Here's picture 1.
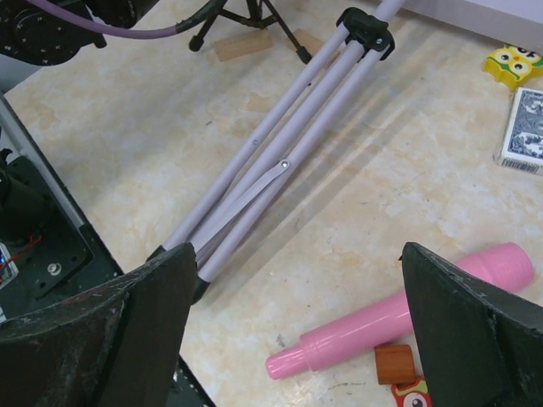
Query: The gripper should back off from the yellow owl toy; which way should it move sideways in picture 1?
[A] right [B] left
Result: B
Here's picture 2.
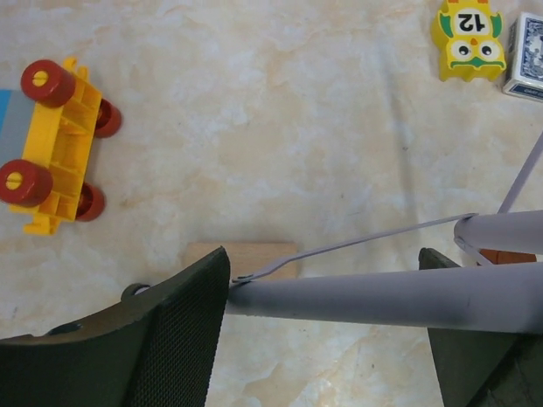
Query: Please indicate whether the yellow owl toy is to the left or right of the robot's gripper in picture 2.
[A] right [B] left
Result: A
